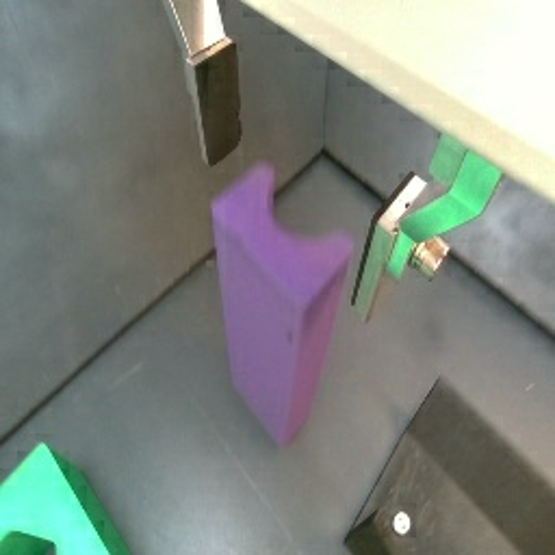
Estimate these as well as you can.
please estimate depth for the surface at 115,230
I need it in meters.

I'd say 0.281 m.

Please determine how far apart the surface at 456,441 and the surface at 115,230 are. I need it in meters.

0.288 m

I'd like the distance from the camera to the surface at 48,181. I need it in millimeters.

It's 254 mm away.

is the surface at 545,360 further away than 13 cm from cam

Yes

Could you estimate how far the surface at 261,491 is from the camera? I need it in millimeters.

241 mm from the camera.

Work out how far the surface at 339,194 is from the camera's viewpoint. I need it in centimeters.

It's roughly 37.8 cm from the lens.

